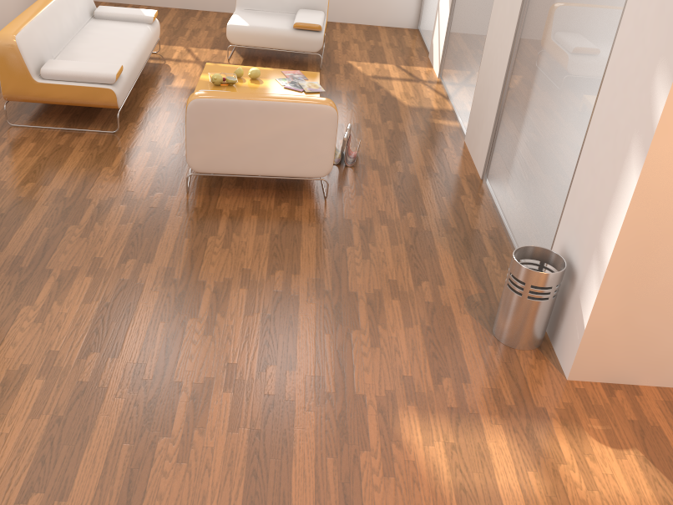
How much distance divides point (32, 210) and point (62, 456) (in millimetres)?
1993

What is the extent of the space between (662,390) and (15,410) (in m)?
2.87

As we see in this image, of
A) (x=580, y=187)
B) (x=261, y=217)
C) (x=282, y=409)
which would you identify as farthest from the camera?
(x=261, y=217)

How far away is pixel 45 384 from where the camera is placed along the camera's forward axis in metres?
3.08

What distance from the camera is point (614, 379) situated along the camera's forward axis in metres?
3.49

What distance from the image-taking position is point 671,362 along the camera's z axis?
3444 millimetres

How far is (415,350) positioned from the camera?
3.55m

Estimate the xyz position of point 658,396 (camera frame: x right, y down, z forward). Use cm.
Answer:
(148, 66, 346)

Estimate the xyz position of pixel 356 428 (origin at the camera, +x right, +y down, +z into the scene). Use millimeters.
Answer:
(84, 730, 3063)

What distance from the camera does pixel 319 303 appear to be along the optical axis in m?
3.80

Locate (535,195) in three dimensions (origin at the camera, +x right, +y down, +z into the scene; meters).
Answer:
(1.11, -0.32, 4.20)

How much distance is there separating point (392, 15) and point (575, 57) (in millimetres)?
5267

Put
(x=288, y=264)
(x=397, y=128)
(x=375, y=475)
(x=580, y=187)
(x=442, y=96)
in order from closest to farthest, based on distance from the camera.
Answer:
(x=375, y=475), (x=580, y=187), (x=288, y=264), (x=397, y=128), (x=442, y=96)

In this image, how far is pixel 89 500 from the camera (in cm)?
261

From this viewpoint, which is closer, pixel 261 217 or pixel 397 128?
pixel 261 217

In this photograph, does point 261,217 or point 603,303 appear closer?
point 603,303

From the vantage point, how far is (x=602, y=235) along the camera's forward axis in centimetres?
324

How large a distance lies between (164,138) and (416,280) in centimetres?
234

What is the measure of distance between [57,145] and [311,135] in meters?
1.89

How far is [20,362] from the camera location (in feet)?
10.4

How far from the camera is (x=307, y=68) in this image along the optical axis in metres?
7.11

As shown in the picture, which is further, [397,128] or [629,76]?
[397,128]

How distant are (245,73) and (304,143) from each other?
2.07 meters
